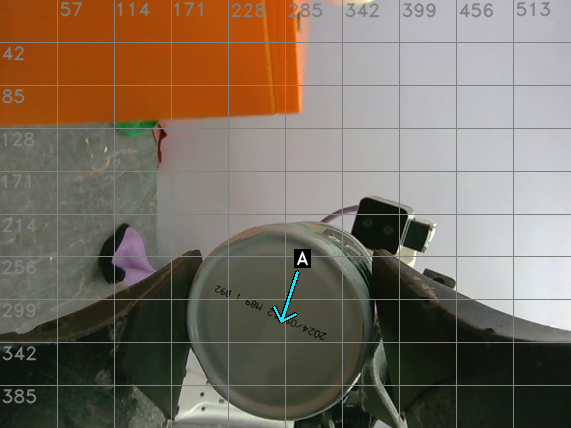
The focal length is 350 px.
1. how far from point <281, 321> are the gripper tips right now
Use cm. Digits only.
4.0
